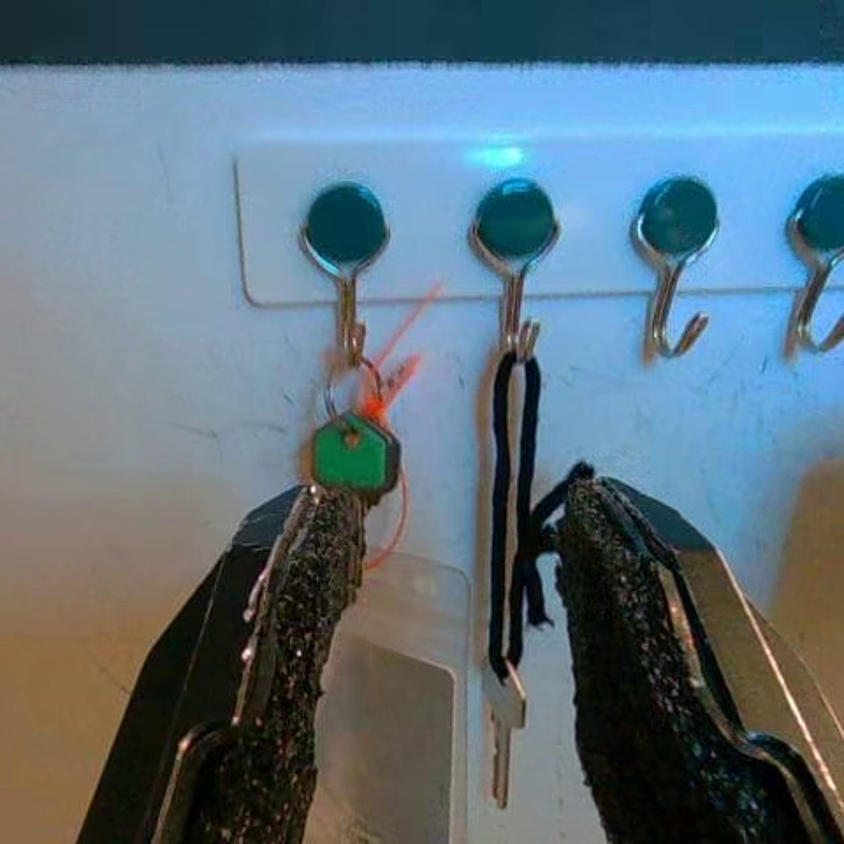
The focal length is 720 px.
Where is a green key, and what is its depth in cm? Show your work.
Location: (356, 456)
Endpoints: (313, 440), (397, 472)
Apparent span = √((397 − 313)² + (472 − 440)²) = 90 px
Real span ≈ 1.8 cm
Depth = focal length × real span ÷ apparent span = 720 × 1.8 ÷ 90 = 14.4 cm
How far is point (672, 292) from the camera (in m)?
0.144
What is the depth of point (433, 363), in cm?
14.6
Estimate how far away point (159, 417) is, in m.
0.143
